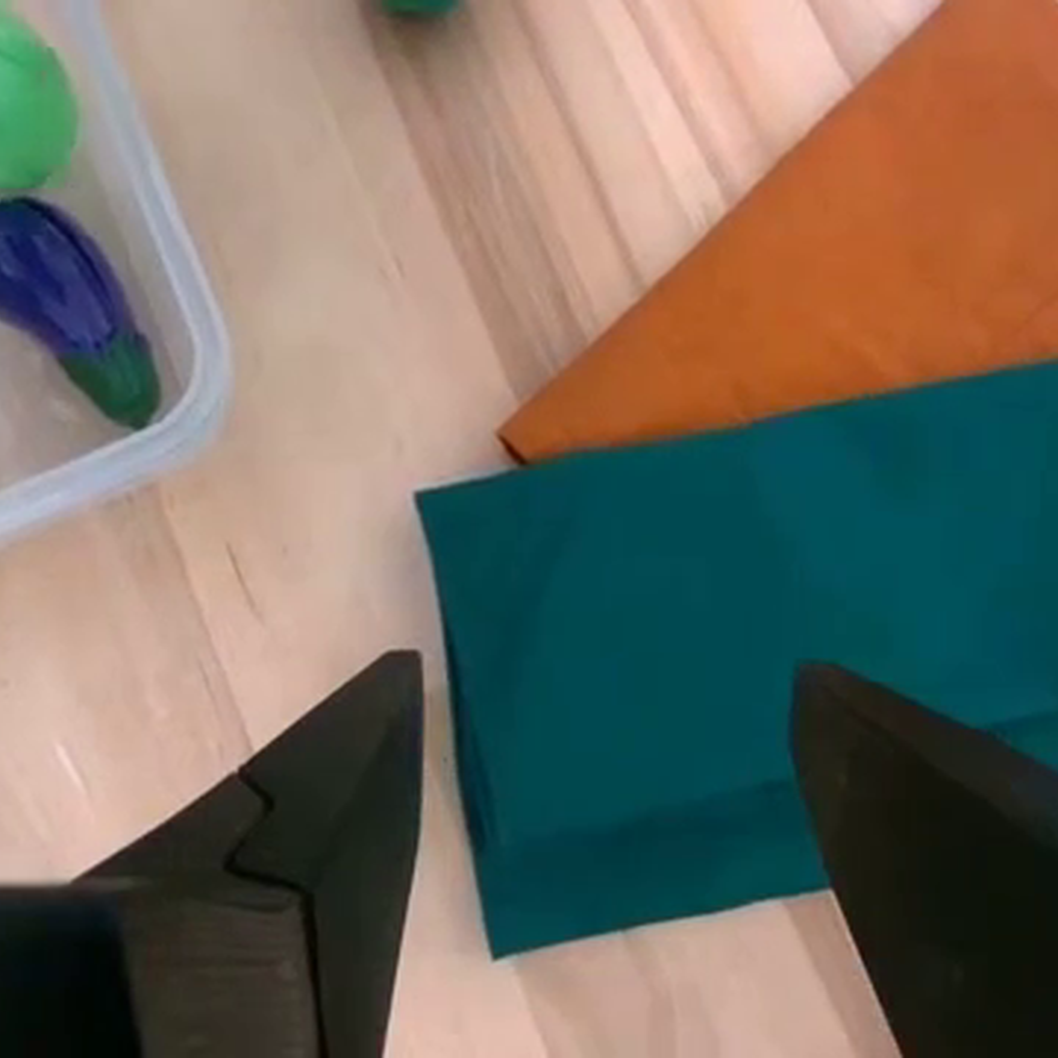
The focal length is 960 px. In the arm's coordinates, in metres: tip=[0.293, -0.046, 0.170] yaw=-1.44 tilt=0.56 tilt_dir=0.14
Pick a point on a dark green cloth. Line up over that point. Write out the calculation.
Dark green cloth: pixel (871, 636)
Going straight down, the gripper lands at: (549, 722)
Error right in the picture ≈ 0.091 m
Error up in the picture ≈ 0.024 m
Picture right, in the arm's axes = (cos(yaw), sin(yaw)) = (cos(-1.44), sin(-1.44)) = (0.130, -0.991)
Picture up, in the arm's axes = (-sin(yaw), cos(yaw)) = (0.991, 0.130)
Move = error right × picture right + error up × picture up = 0.091 × (0.130, -0.991) + 0.024 × (0.991, 0.130) = (0.036, -0.087) m
Target = tip + move = (0.293, -0.046) + (0.036, -0.087) = (0.329, -0.133) m
Distance to move = √(0.036² + (-0.087)²) = 0.094 m
Lined up before the move (within 0.02 m)? 0.094 ≥ 0.02, so no
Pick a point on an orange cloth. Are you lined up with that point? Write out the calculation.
Orange cloth: pixel (900, 224)
Going straight down, the gripper lands at: (549, 722)
Error right in the picture ≈ 0.110 m
Error up in the picture ≈ 0.154 m
Picture right, in the arm's axes = (cos(yaw), sin(yaw)) = (cos(-1.44), sin(-1.44)) = (0.130, -0.991)
Picture up, in the arm's axes = (-sin(yaw), cos(yaw)) = (0.991, 0.130)
Move = error right × picture right + error up × picture up = 0.110 × (0.130, -0.991) + 0.154 × (0.991, 0.130) = (0.167, -0.089) m
Target = tip + move = (0.293, -0.046) + (0.167, -0.089) = (0.460, -0.135) m
Distance to move = √(0.167² + (-0.089)²) = 0.189 m
Lined up (within 0.02 m)? 0.189 ≥ 0.02, so no
